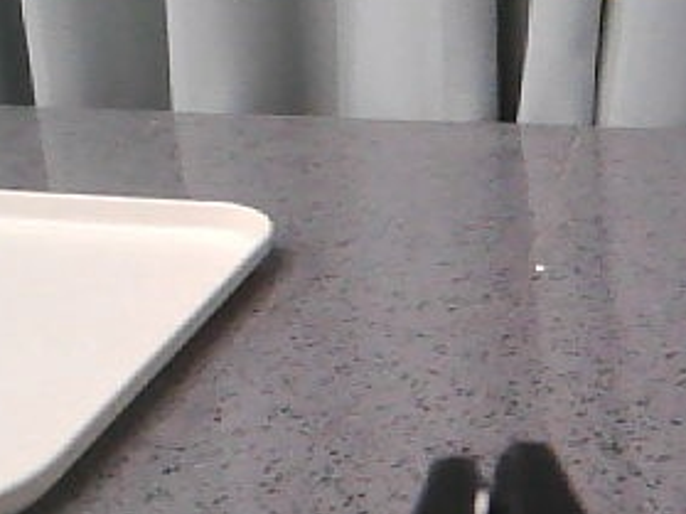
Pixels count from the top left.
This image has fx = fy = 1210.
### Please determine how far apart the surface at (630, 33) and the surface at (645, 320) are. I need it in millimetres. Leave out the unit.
252

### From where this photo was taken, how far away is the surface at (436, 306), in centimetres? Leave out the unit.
42.9

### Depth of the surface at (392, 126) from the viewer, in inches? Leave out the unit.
25.7

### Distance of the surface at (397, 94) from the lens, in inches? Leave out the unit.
26.4

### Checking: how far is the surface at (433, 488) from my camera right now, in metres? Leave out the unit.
0.104

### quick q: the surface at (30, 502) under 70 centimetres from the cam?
Yes.

